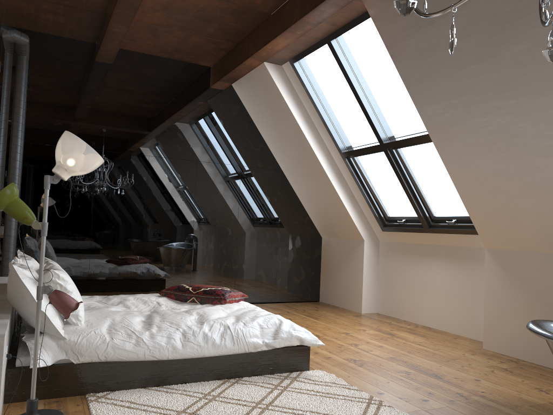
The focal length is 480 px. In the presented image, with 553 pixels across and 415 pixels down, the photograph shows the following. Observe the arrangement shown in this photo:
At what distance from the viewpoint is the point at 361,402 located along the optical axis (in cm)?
307

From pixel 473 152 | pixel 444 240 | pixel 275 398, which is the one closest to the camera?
pixel 275 398

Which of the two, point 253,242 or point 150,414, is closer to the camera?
point 150,414

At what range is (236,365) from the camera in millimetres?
3465

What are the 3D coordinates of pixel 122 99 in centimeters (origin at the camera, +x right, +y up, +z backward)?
(-202, 142, -626)

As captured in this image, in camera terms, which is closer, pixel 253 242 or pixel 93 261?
pixel 93 261

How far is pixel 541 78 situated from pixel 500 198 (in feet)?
4.10

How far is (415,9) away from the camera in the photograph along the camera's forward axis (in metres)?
1.98

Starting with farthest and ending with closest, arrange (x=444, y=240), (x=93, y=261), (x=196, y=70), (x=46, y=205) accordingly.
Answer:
(x=196, y=70) > (x=93, y=261) > (x=444, y=240) > (x=46, y=205)

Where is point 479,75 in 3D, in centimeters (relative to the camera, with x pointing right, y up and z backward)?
(159, 103, -375)

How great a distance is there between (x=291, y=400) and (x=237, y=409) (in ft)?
1.25

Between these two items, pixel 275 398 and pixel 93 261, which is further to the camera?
pixel 93 261

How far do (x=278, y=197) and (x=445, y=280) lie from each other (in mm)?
2737

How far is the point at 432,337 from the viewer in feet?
17.0

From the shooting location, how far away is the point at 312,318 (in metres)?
6.06

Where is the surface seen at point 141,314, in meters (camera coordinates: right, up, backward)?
(-1.05, -0.84, -3.75)

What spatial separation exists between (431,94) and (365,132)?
148 cm

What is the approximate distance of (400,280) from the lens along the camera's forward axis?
6.30m

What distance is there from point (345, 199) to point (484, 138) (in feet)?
8.56

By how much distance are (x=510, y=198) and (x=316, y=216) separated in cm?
344

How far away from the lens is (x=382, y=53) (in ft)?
15.6

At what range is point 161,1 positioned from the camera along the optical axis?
490 cm

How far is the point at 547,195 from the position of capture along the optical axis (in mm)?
3907
